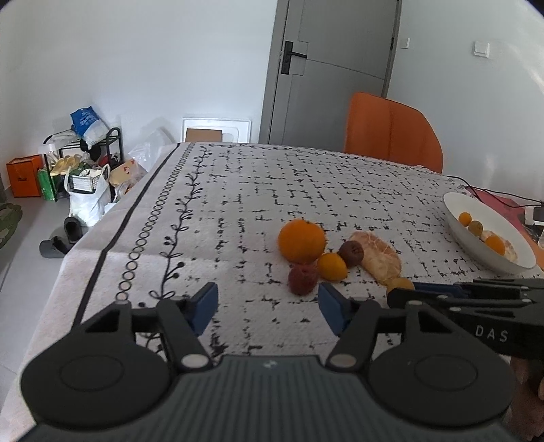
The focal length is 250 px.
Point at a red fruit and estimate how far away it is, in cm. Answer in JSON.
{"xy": [303, 275], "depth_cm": 19.7}
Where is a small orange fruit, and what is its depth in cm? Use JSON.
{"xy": [301, 240], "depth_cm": 21.9}
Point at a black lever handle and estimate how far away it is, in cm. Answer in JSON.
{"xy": [288, 49], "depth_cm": 134.9}
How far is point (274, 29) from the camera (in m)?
1.258
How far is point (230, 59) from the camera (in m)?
1.356
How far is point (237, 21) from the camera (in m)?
1.201
